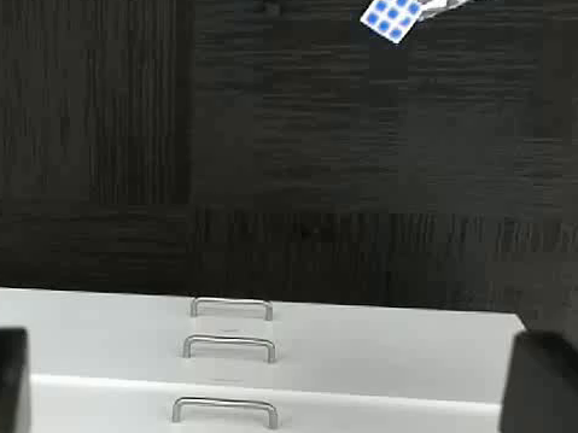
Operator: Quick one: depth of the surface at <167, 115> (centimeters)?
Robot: 132.7 cm
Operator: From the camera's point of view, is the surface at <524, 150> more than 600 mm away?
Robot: yes
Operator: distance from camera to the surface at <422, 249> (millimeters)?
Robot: 1400 mm
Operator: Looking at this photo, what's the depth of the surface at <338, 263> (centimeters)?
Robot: 140.3 cm
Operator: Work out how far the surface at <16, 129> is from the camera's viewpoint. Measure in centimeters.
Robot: 132.4 cm
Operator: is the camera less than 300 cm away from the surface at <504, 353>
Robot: yes
